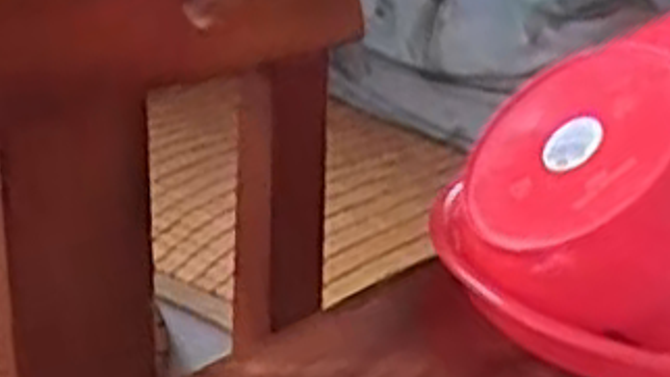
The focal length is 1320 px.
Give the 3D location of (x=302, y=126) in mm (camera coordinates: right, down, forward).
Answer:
(-25, -48, 1015)

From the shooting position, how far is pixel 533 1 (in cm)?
183.4

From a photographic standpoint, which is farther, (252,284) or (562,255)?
(252,284)

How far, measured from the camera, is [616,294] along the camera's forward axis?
0.66m

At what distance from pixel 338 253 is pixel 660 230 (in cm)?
85.7

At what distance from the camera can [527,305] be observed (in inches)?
27.52

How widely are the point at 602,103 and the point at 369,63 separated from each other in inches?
54.51

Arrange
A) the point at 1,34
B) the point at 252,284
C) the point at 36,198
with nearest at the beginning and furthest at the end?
the point at 1,34
the point at 36,198
the point at 252,284

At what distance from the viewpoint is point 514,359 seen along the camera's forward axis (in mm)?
726

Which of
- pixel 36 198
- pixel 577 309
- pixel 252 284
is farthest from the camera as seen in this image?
pixel 252 284

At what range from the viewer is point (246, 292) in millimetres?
1109

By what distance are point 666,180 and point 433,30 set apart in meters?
1.37

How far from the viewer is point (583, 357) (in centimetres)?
68.7

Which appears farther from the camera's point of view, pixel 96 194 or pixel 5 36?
pixel 96 194

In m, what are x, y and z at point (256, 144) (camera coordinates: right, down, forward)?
(-0.061, -0.034, 1.022)

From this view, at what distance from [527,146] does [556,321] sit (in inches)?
4.42

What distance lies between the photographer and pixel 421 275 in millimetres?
795

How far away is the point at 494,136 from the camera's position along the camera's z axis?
30.31 inches

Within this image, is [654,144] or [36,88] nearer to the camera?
[654,144]

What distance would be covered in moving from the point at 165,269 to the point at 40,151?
76.7 centimetres

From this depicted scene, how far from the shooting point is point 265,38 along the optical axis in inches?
40.30

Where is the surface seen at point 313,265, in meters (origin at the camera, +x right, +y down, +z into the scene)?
(-0.019, 0.065, 1.111)
